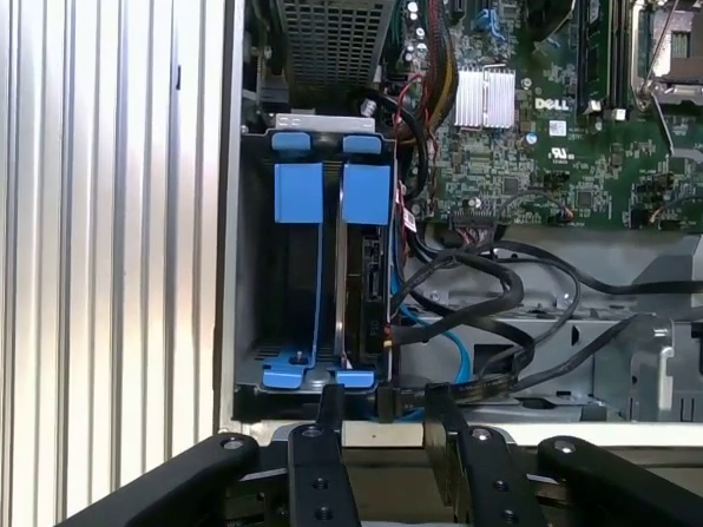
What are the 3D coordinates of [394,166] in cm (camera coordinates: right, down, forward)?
(1.9, -4.3, 20.9)

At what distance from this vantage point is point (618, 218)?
1.176ft

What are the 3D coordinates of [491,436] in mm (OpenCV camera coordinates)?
(35, 43, 115)

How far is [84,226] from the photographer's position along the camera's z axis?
1.138ft

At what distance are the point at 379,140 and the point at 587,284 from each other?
0.761 ft

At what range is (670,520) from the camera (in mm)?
83

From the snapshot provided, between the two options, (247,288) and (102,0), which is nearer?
(247,288)

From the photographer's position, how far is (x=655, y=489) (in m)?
0.092

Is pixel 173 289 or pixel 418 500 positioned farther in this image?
pixel 173 289

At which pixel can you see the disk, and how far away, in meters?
(369,283), 0.211 meters

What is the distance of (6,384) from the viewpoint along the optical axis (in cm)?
34.0

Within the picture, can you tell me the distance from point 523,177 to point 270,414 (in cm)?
25.9

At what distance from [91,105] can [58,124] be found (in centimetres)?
2.8

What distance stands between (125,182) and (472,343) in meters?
0.275

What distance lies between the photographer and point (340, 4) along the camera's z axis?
204 mm

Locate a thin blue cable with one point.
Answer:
(465,366)

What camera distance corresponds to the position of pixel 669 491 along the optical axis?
9.2cm

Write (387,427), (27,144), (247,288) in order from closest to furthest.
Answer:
(387,427) → (247,288) → (27,144)

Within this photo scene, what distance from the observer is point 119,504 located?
0.086m
